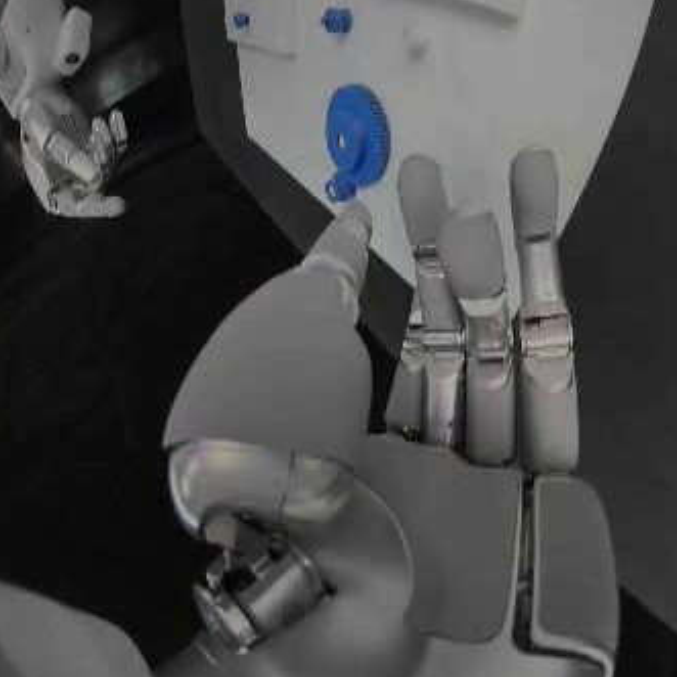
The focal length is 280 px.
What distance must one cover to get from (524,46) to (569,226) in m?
0.075

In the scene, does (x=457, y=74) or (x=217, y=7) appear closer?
(x=457, y=74)

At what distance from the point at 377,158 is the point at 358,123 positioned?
23 millimetres

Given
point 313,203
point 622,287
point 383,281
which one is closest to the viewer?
point 622,287

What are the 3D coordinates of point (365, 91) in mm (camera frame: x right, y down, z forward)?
(15, -131, 154)

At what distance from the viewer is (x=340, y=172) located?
8.06 inches

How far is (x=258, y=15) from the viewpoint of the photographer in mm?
189

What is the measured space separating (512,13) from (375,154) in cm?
11.5

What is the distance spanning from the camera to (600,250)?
0.315ft

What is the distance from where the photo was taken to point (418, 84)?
128 mm

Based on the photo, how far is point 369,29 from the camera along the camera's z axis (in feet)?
0.426

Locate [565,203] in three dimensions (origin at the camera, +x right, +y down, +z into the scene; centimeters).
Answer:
(10.9, -4.9, 9.9)

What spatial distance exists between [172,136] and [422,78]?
1.494 m

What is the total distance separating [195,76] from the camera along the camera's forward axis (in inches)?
19.12

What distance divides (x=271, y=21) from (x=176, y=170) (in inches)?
49.10

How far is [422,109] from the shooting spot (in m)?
0.136

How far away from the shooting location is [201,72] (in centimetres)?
43.9

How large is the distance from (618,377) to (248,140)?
49.2cm

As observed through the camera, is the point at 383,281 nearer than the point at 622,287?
No

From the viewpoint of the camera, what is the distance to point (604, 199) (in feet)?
0.272

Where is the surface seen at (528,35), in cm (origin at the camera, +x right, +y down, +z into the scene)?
(8.0, -10.2, 7.0)

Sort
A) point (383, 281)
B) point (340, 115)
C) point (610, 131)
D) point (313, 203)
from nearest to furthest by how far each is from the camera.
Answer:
1. point (610, 131)
2. point (340, 115)
3. point (383, 281)
4. point (313, 203)

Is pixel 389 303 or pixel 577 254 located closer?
pixel 577 254
